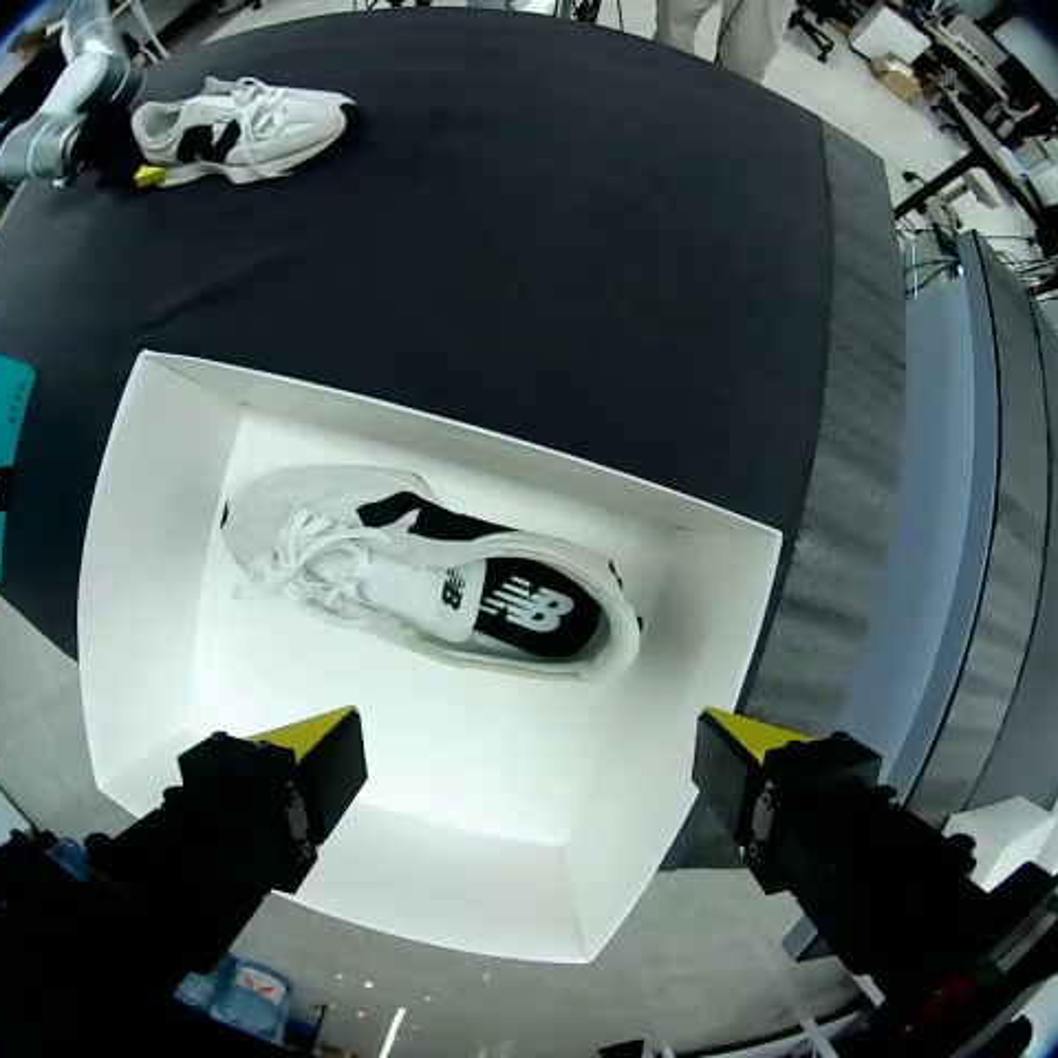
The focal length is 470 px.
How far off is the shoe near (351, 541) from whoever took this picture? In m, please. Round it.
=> ~0.26 meters.
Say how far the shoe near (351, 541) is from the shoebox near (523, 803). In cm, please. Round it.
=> ~26 centimeters.
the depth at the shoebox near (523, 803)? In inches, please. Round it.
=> ~14 inches.
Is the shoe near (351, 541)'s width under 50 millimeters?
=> No.
